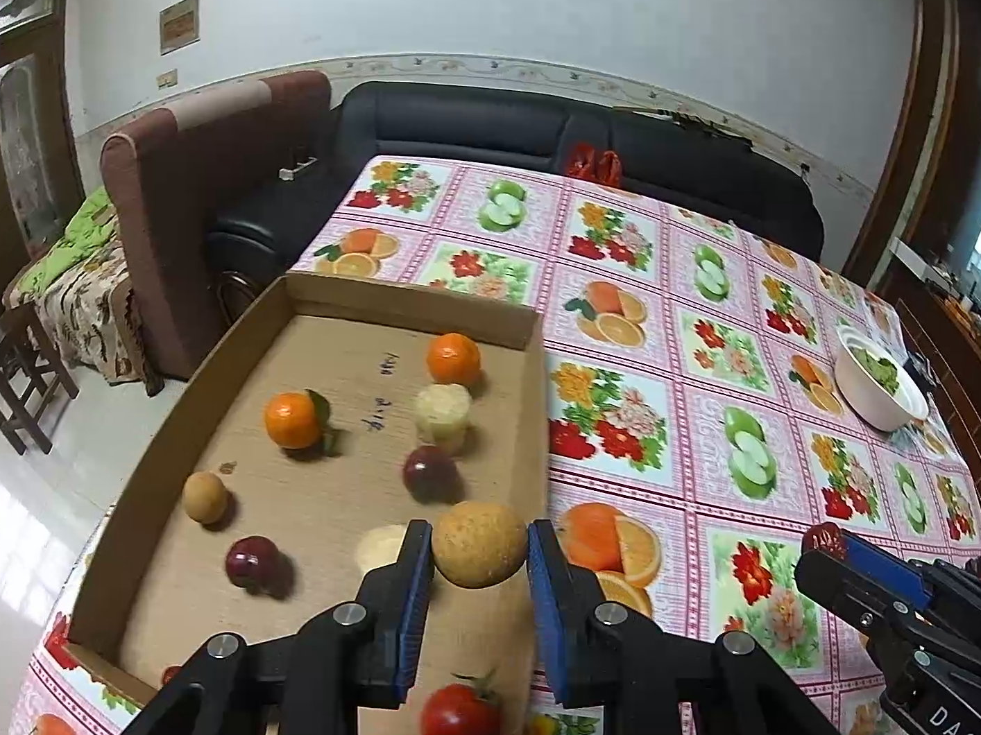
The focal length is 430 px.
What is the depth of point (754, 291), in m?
0.418
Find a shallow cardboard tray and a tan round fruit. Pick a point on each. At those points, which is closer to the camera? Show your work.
Shallow cardboard tray: pixel (155, 595), depth ≈ 16.5 cm
Tan round fruit: pixel (479, 542), depth ≈ 10.9 cm
Depths: 10.9 < 16.5
Closer to the camera: tan round fruit
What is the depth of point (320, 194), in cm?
117.5
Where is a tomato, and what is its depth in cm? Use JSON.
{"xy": [459, 720], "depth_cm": 13.6}
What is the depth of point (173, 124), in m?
0.694
